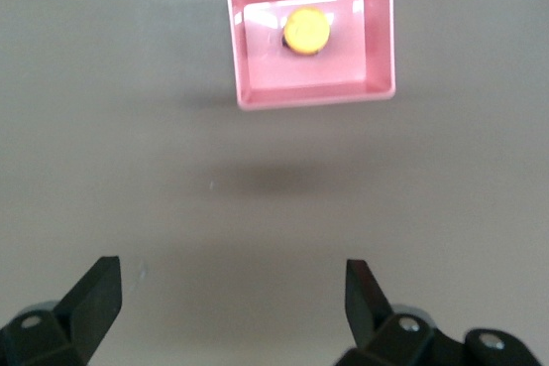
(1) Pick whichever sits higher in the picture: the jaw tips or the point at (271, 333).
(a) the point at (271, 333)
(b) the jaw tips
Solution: b
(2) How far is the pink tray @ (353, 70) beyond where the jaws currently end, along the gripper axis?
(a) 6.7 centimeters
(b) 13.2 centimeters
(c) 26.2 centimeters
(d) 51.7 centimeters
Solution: c
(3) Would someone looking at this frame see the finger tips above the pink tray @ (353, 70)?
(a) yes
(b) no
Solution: b
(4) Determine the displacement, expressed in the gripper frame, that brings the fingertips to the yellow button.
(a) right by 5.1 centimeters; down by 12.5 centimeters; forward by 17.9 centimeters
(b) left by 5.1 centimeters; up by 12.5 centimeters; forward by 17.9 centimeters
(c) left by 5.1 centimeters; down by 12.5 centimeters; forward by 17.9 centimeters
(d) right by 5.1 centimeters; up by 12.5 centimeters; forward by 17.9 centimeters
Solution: d
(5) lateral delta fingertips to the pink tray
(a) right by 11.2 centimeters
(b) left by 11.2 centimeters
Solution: a
